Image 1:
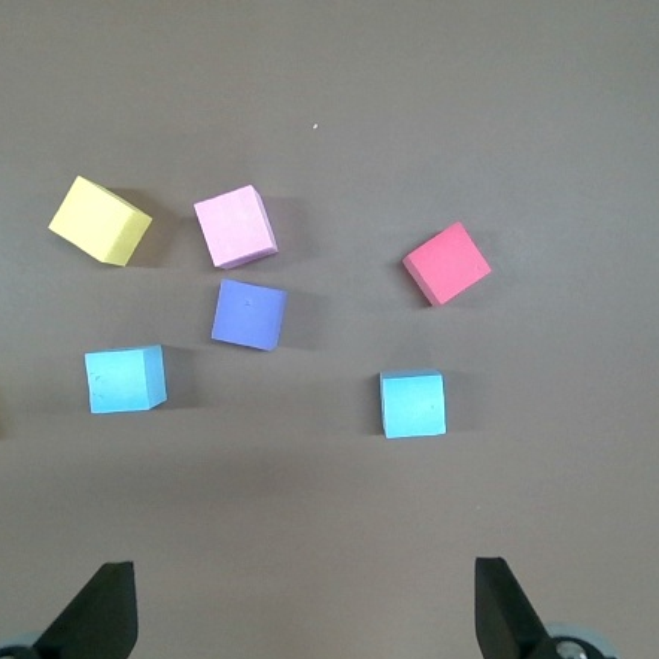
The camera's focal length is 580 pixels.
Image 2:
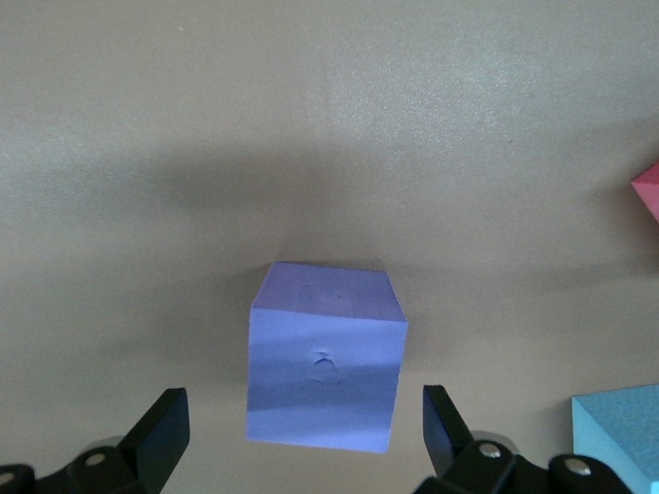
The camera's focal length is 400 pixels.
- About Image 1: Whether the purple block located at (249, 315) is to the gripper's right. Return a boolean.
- false
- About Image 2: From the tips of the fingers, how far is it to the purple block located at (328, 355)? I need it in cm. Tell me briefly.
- Roughly 2.4 centimeters.
